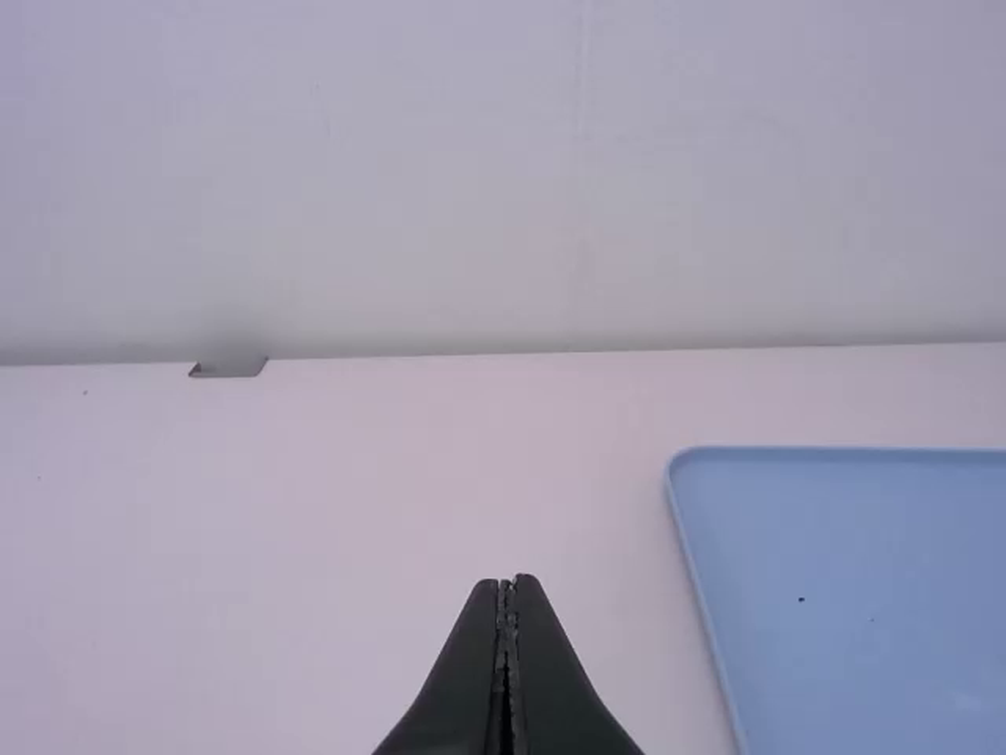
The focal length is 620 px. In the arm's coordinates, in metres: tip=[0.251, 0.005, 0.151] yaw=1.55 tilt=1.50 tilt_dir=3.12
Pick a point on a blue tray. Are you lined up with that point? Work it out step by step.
Blue tray: at (848, 598)
Where the gripper would land if lowered straight down: below the image
Gap right in the image ~ 0.177 m
Gap up in the image ~ 0.161 m
Image right, in the arm's axes = (cos(yaw), sin(yaw)) = (cos(1.55), sin(1.55)) = (0.021, 1.000)
Image up, in the arm's axes = (-sin(yaw), cos(yaw)) = (-1.000, 0.021)
Move = gap right * image right + gap up * image up = 0.177 * (0.021, 1.000) + 0.161 * (-1.000, 0.021) = (-0.157, 0.180) m
Target = tip + move = (0.251, 0.005) + (-0.157, 0.180) = (0.094, 0.185) m
Length of the move = sqrt((-0.157)**2 + 0.180**2) = 0.239 m
Lined up (within 0.02 m)? 0.239 >= 0.02, so no
